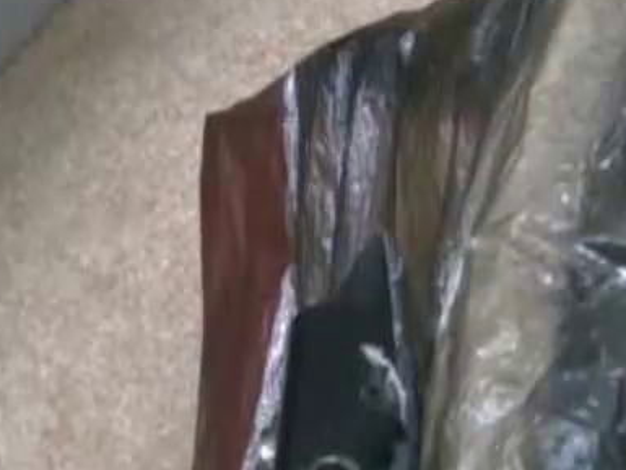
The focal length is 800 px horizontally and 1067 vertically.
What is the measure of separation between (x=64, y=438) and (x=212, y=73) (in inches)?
7.74

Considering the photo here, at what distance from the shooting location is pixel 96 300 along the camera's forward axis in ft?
1.387

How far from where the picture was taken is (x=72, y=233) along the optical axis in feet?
1.435

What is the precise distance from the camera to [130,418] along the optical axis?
39.9 centimetres

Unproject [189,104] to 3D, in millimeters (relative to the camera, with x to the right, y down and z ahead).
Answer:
(-74, -58, 489)

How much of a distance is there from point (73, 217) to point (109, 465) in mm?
111

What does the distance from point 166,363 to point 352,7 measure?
0.238 m

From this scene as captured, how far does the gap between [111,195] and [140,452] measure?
11.7 cm

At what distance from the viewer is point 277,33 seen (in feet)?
1.732

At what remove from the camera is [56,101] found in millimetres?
472

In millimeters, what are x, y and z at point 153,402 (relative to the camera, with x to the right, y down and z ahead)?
(-80, 64, 405)

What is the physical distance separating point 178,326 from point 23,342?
0.077 meters

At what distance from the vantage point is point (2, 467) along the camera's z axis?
377 mm

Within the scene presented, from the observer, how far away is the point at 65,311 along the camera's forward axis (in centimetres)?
41.7

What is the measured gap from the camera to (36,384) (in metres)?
0.398

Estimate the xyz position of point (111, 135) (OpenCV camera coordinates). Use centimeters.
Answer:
(-11.6, -4.3, 47.0)

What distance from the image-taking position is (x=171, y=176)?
46.5cm

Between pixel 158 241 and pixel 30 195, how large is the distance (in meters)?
0.072
